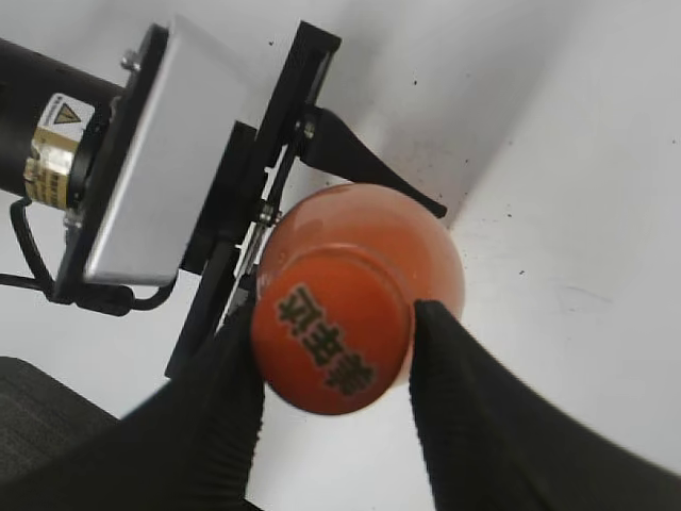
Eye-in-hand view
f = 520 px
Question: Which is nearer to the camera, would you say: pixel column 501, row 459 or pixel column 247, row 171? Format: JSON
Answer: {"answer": "pixel column 501, row 459"}

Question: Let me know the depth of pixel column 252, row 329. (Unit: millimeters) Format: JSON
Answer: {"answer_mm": 100}

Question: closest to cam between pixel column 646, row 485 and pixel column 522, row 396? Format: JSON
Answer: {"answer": "pixel column 646, row 485"}

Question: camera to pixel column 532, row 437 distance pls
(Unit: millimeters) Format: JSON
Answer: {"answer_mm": 70}

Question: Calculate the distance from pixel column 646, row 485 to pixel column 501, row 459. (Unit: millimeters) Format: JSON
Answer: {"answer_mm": 16}

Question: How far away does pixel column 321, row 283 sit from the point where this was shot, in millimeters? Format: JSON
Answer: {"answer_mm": 95}

